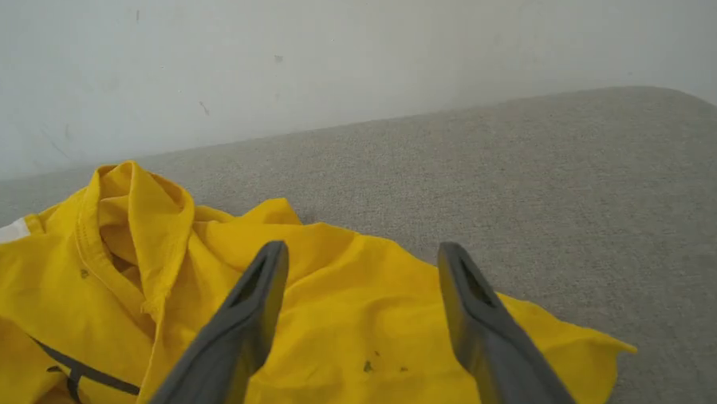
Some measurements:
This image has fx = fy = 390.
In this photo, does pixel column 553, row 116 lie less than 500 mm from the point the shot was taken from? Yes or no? Yes.
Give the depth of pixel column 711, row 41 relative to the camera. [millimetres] 430 mm.
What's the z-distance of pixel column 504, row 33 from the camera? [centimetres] 44.4 cm.
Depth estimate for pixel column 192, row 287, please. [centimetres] 21.5 cm.
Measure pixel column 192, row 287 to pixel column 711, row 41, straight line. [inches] 23.0 in.
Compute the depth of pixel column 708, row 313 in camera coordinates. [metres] 0.182 m.
